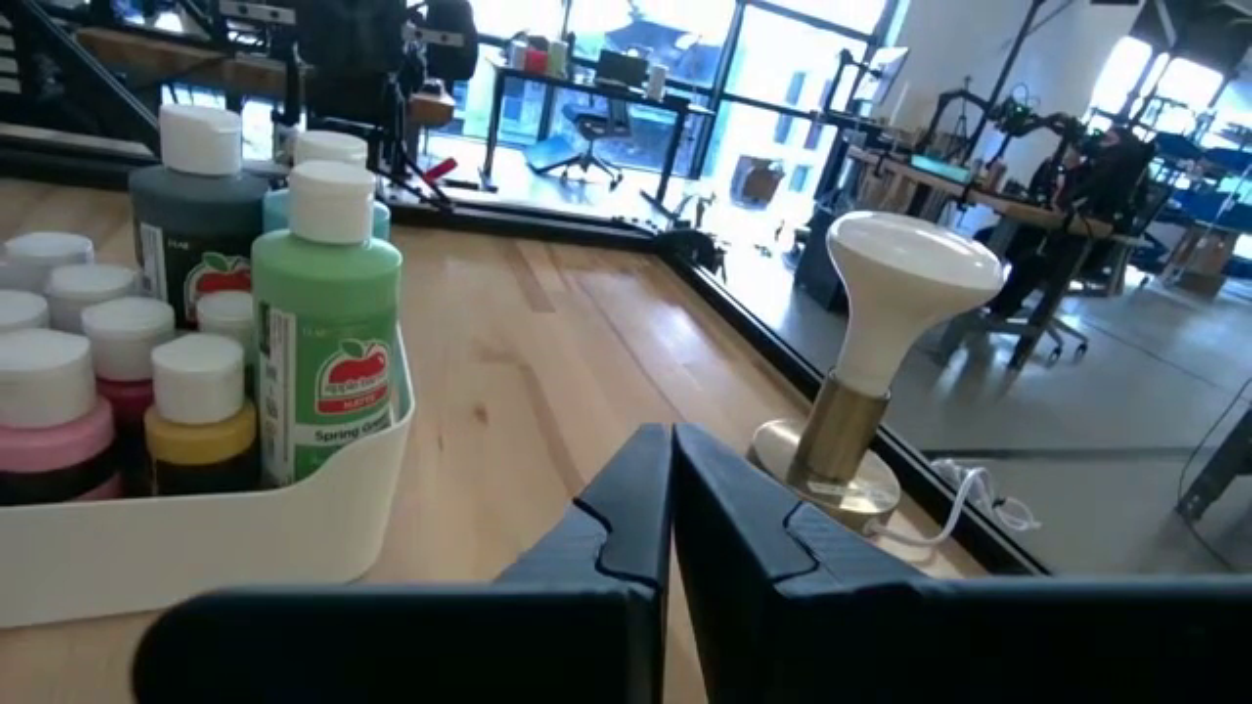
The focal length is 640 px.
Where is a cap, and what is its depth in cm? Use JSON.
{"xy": [202, 130], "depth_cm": 24.4}
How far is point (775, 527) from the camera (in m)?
0.07
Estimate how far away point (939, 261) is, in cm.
32.4
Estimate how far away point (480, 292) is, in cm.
57.6
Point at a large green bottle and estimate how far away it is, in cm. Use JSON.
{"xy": [323, 266], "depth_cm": 21.1}
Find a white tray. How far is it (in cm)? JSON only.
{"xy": [102, 558], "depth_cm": 21.6}
